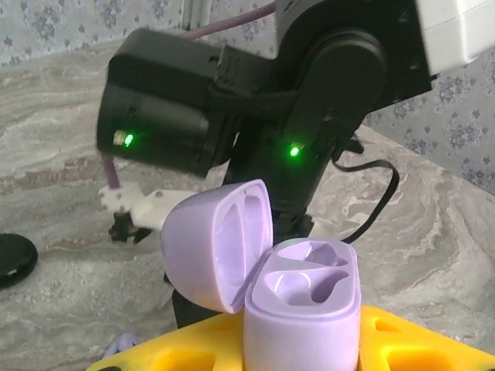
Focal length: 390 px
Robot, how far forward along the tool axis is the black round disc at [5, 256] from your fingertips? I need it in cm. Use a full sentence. Only counting the approach direction, the black round disc at [5, 256] is forward of the fingertip plane by 17.9 centimetres.
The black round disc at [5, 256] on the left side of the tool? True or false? True
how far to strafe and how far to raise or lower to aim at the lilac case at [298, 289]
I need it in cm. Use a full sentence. Before approaching the lilac case at [298, 289], the arm must first move 0.1 centimetres left and 2.1 centimetres up.
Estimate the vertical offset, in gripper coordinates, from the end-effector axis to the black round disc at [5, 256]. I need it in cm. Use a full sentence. The up/down offset of the black round disc at [5, 256] from the tool axis, in the gripper's own frame, is 11.2 centimetres down.
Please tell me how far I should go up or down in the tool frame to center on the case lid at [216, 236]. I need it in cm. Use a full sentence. In the end effector frame, the vertical misalignment between the approach axis and the case lid at [216, 236] is 3.4 centimetres up.
